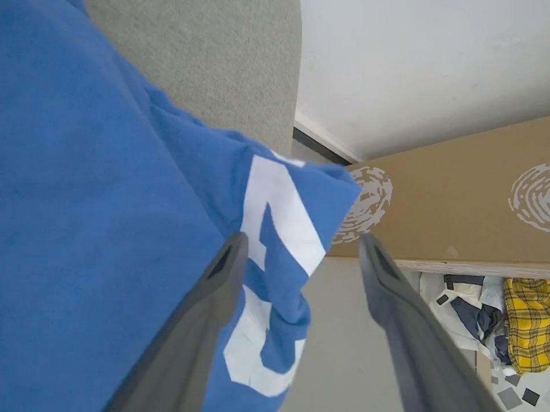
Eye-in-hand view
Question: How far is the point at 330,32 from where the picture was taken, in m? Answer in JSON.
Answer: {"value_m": 0.427}

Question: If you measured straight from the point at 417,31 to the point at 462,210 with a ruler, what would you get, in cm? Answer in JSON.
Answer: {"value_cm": 28.8}

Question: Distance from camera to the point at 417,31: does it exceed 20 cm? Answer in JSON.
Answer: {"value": true}

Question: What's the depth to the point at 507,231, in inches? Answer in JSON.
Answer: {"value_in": 15.0}

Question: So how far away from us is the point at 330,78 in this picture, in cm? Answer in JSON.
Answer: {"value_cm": 51.9}

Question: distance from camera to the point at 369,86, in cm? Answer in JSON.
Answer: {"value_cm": 51.8}

